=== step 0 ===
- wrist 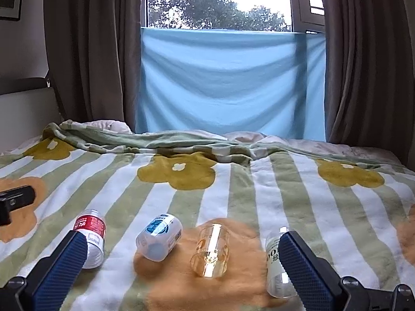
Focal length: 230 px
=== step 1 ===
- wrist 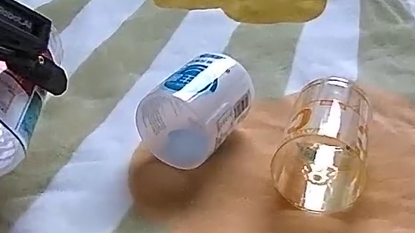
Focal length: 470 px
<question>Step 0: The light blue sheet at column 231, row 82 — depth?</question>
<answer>about 116.0cm</answer>
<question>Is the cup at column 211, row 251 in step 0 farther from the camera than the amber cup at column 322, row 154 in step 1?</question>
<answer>yes</answer>
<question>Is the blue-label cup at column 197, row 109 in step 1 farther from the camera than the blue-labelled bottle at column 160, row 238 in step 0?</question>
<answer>no</answer>
